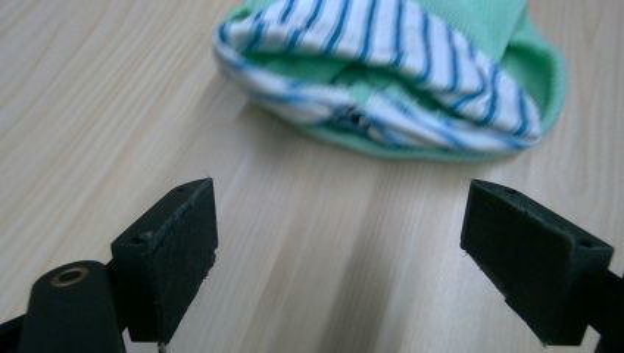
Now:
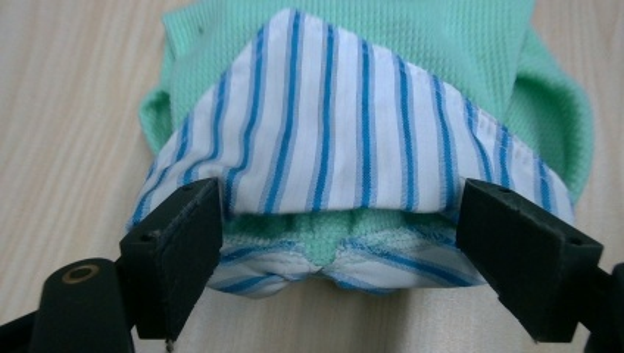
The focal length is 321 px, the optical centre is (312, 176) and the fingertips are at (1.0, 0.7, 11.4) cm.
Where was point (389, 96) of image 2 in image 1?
[415, 24]
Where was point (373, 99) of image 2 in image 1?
[404, 23]
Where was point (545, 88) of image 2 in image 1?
[532, 53]
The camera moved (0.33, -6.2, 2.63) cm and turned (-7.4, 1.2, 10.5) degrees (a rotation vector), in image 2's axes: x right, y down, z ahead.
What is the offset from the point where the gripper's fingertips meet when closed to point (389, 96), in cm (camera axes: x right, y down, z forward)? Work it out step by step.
In image 1: (415, 24)
Lens distortion: small
Without the rotation = (415, 24) rotated by (7.4, -1.2, -10.5) degrees = (380, -46)
Disparity in y = -46 - 96 = -142 px
Pixels from centre = -46 - 176 = -222 px
Depth = (focal length * move down - pixels from centre * move ahead) / disparity = (321 * (-6.2) - (-222) * 2.63) / (-142) = (-1990.2 - (-583.86)) / (-142) = -1406.34 / (-142) = 9.9 cm
Right of the camera = (x - centre x) * depth / focal length = (389 - 312) * 9.9 / 321 = 2.4 cm
Down from the camera = (y - centre y) * depth / focal length = (96 - 176) * 9.9 / 321 = -2.5 cm
From the fingertips = (right, down, depth) - fingertips = (2.4, -2.5, 9.9) - (1.0, 0.7, 11.4) = (1.4, -3.2, -1.5) cm
Is that point where the fingertips would close? no
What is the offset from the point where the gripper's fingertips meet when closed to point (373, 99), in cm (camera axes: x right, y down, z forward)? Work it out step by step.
In image 1: (404, 23)
Lens distortion: small
Without the rotation = (404, 23) rotated by (7.4, -1.2, -10.5) degrees = (368, -46)
Disparity in y = -46 - 99 = -145 px
Pixels from centre = -46 - 176 = -222 px
Depth = (focal length * move down - pixels from centre * move ahead) / disparity = (321 * (-6.2) - (-222) * 2.63) / (-145) = (-1990.2 - (-583.86)) / (-145) = -1406.34 / (-145) = 9.7 cm
Right of the camera = (x - centre x) * depth / focal length = (373 - 312) * 9.7 / 321 = 1.8 cm
Down from the camera = (y - centre y) * depth / focal length = (99 - 176) * 9.7 / 321 = -2.3 cm
From the fingertips = (right, down, depth) - fingertips = (1.8, -2.3, 9.7) - (1.0, 0.7, 11.4) = (0.8, -3.0, -1.7) cm
Is that point where the fingertips would close? no
